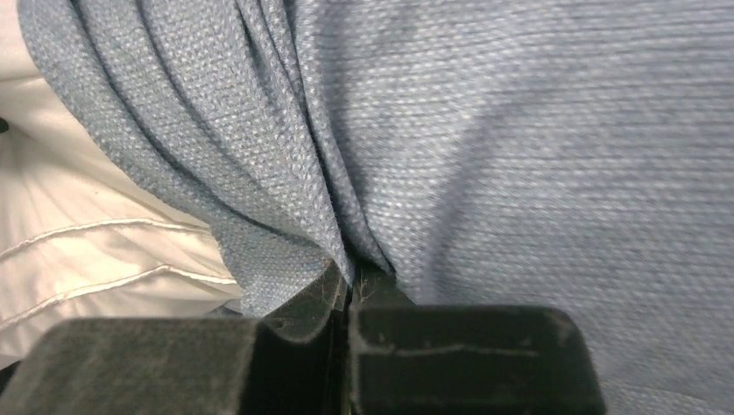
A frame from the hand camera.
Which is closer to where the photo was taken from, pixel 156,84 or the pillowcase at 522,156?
The pillowcase at 522,156.
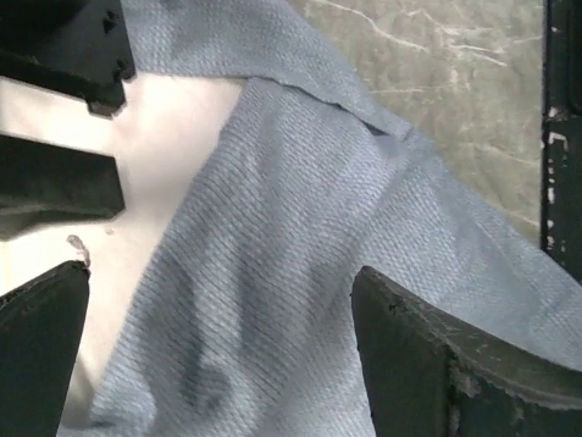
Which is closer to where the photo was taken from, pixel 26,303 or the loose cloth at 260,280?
Pixel 26,303.
